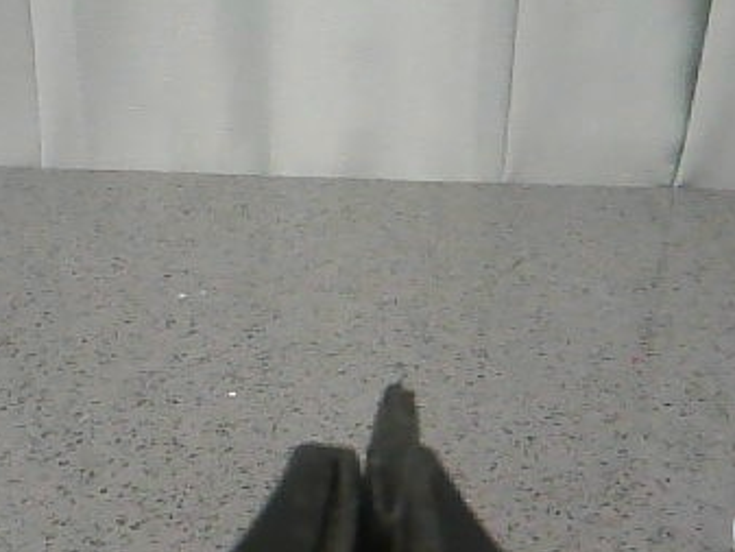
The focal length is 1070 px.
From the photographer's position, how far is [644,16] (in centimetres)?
67.4

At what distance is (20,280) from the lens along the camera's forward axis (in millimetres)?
589

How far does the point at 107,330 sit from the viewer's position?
54.2 centimetres

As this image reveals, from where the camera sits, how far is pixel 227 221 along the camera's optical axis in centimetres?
66.6

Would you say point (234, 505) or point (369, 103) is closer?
point (234, 505)

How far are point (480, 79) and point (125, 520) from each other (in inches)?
15.84

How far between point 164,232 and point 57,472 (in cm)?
23.7

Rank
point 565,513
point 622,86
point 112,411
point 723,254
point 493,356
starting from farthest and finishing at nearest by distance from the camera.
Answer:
point 622,86 > point 723,254 > point 493,356 > point 112,411 > point 565,513

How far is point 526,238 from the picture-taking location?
2.132 feet

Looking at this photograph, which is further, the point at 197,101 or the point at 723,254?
the point at 197,101

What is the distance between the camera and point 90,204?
0.69m

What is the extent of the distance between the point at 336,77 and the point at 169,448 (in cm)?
33.6

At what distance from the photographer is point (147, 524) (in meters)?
0.41

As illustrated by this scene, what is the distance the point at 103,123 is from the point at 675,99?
381 millimetres

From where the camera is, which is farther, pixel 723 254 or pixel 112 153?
pixel 112 153

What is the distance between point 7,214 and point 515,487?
389 millimetres

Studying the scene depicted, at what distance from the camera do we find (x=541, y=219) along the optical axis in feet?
2.22

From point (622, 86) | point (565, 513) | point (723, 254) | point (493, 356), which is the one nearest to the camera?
point (565, 513)

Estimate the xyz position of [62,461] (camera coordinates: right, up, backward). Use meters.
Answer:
(-0.126, -0.076, -0.442)

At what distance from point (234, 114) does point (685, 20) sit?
11.77 inches

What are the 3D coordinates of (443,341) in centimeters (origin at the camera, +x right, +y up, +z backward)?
(3.8, -3.3, -53.5)

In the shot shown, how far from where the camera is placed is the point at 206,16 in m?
0.70

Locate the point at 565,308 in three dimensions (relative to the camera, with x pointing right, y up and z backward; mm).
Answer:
(106, -17, -568)
